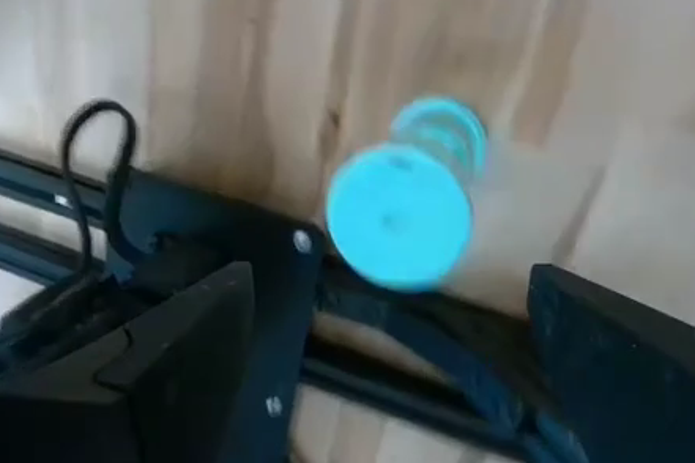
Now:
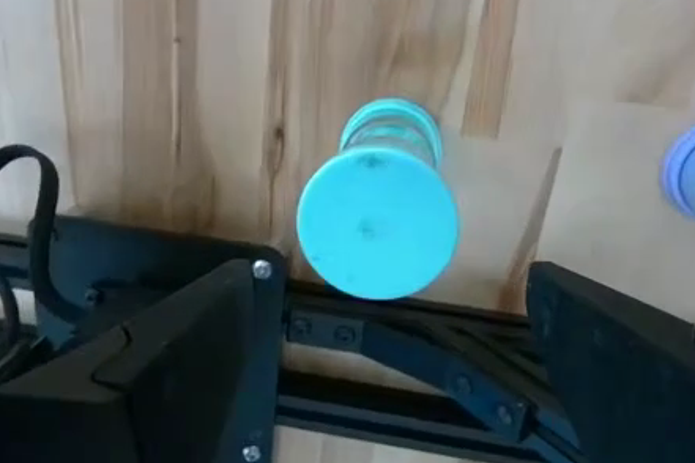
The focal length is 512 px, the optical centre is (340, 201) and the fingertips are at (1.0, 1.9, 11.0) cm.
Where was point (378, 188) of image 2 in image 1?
[401, 187]
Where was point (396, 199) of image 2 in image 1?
[416, 200]
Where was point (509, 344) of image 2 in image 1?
[525, 348]
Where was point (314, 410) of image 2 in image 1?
[334, 377]
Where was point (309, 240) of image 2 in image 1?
[336, 226]
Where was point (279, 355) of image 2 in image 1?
[310, 322]
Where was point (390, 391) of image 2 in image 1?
[408, 370]
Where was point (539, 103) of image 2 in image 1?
[590, 120]
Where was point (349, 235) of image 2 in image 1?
[372, 226]
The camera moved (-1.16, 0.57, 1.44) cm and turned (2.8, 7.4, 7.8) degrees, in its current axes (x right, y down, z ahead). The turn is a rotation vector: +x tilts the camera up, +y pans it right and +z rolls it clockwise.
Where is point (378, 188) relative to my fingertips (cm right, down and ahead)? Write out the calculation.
Match in image 1: (401, 187)
Lens distortion: small
Without the rotation = (401, 187) rotated by (-2.8, -7.4, -7.8) degrees = (334, 208)
Parallax in x = 334 − 378 = -44 px
Pixels from centre = 334 − 340 = -6 px
Depth = (focal length × move right − pixels from centre × move ahead) / parallax = (512 × (-1.16) − (-6) × 1.44) / (-44) = (-593.92 − (-8.64)) / (-44) = -585.28 / (-44) = 13.3 cm
Right of the camera = (x − centre x) × depth / focal length = (378 − 340) × 13.3 / 512 = 1.0 cm
Down from the camera = (y − centre y) × depth / focal length = (188 − 201) × 13.3 / 512 = -0.3 cm
Offset = (right, down, depth) − fingertips = (1.0, -0.3, 13.3) − (1.0, 1.9, 11.0) = (0.0, -2.2, 2.3) cm
Between the fingers? no
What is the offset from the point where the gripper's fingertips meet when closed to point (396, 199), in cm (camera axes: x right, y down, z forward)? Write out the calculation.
Match in image 1: (416, 200)
Lens distortion: small
Without the rotation = (416, 200) rotated by (-2.8, -7.4, -7.8) degrees = (350, 219)
Parallax in x = 350 − 396 = -46 px
Pixels from centre = 350 − 340 = 10 px
Depth = (focal length × move right − pixels from centre × move ahead) / parallax = (512 × (-1.16) − 10 × 1.44) / (-46) = (-593.92 − 14.4) / (-46) = -608.32 / (-46) = 13.2 cm
Right of the camera = (x − centre x) × depth / focal length = (396 − 340) × 13.2 / 512 = 1.4 cm
Down from the camera = (y − centre y) × depth / focal length = (199 − 201) × 13.2 / 512 = -0.1 cm
Offset = (right, down, depth) − fingertips = (1.4, -0.1, 13.2) − (1.0, 1.9, 11.0) = (0.4, -2.0, 2.2) cm
Between the fingers? no
